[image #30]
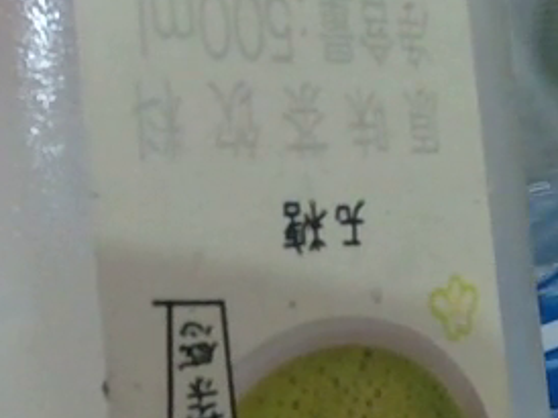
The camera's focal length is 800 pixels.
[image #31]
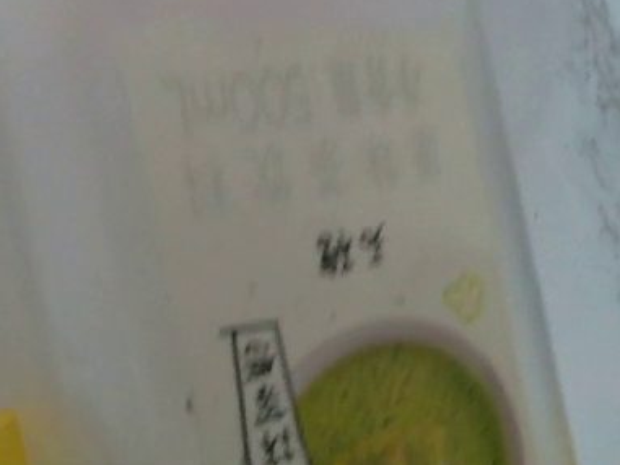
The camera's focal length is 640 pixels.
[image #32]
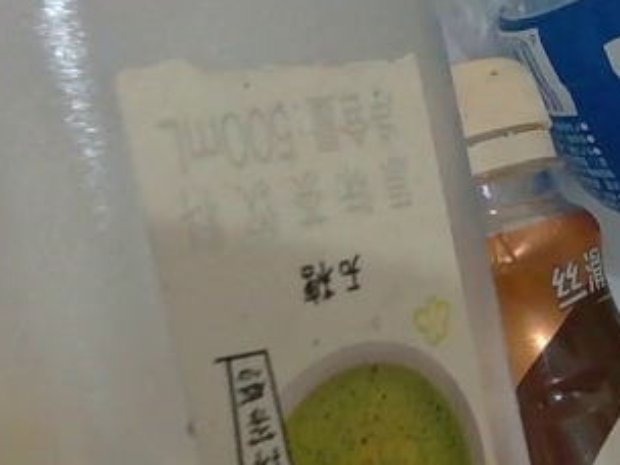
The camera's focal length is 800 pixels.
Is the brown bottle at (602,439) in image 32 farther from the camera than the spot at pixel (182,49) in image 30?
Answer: Yep.
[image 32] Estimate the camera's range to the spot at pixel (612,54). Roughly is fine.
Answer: ~14 cm.
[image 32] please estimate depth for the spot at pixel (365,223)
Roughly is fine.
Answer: ~8 cm.
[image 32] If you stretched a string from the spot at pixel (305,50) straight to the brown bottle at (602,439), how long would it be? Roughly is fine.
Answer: ~8 cm.
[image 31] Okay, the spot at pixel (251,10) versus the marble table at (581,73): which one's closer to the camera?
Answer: The spot at pixel (251,10).
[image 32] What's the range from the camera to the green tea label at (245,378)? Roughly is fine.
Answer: ~7 cm.
